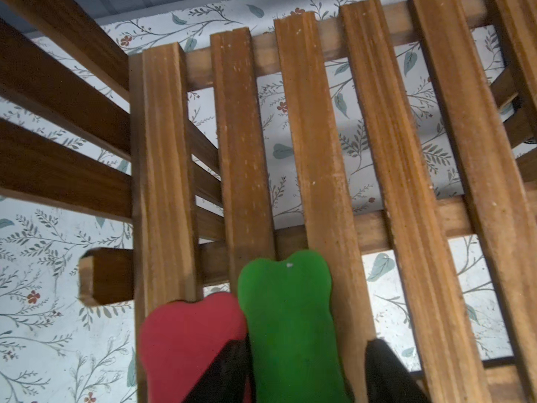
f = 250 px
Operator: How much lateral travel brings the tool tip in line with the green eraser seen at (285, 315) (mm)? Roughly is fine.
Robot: left 7 millimeters
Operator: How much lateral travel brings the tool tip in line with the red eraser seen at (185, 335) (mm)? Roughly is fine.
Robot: left 46 millimeters
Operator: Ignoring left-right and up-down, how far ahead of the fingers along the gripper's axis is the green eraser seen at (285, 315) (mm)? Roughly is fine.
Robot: 8 millimeters
